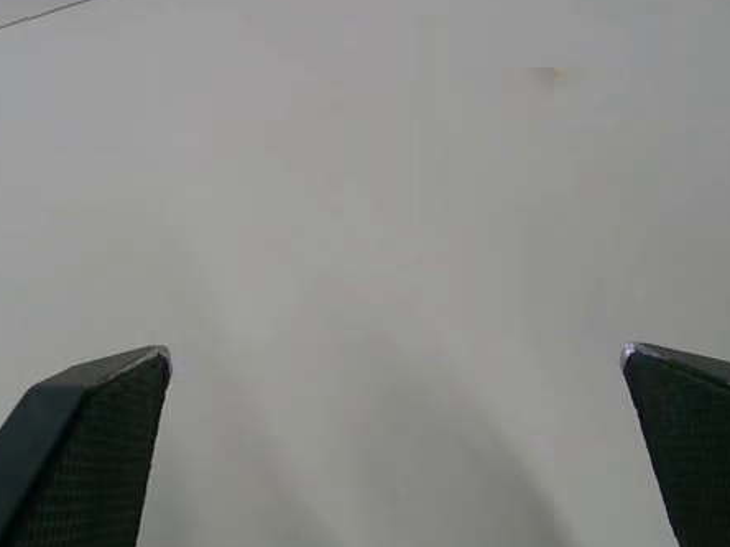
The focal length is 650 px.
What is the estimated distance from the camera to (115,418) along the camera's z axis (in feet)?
0.25

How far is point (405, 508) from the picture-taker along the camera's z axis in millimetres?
131

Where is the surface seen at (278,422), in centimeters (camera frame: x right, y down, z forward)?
(-2.0, 3.4, 14.4)

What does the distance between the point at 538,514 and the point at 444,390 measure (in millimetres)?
34

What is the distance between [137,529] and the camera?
0.08 metres

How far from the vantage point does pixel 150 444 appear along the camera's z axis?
0.301ft

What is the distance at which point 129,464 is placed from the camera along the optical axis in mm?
81

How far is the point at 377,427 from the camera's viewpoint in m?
0.14

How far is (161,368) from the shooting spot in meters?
0.10

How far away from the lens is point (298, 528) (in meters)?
0.13

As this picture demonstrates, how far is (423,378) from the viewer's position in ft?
0.49

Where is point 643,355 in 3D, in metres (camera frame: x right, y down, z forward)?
(0.041, 0.012, 0.095)

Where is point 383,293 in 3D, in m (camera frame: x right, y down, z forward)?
(0.005, 0.005, 0.166)

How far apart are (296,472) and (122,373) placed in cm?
6.5
